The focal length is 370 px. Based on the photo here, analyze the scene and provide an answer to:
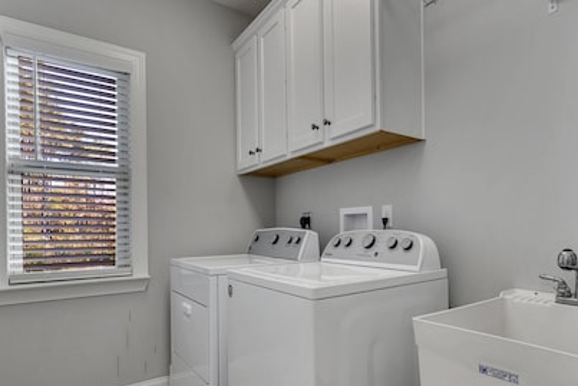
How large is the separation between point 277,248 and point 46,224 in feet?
4.26

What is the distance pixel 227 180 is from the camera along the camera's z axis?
9.43ft

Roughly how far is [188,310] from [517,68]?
195 centimetres

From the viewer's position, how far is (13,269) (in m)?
2.24

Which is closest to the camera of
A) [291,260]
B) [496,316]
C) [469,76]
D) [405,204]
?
[496,316]

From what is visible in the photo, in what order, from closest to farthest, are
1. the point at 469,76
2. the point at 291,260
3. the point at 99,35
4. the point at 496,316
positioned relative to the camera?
1. the point at 496,316
2. the point at 469,76
3. the point at 291,260
4. the point at 99,35

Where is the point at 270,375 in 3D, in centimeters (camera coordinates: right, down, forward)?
(-6, 65, 129)

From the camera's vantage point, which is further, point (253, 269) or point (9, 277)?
point (9, 277)

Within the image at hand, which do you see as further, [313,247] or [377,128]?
[313,247]

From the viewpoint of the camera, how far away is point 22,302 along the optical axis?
2230 millimetres

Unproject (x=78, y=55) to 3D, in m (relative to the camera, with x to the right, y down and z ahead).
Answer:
(-1.19, -0.78, 2.48)

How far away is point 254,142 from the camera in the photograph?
2.62 metres

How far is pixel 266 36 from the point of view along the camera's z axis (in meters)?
2.51

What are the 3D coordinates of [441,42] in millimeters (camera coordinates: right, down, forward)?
(697, -675, 1667)

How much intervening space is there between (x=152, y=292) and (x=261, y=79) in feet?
5.10

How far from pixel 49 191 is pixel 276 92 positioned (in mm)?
1414

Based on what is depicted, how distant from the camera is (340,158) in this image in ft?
7.33

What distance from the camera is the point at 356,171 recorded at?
215cm

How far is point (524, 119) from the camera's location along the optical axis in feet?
4.31

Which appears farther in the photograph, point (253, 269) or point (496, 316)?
point (253, 269)

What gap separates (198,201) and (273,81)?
3.23 ft

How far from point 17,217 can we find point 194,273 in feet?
3.37

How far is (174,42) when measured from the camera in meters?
2.78
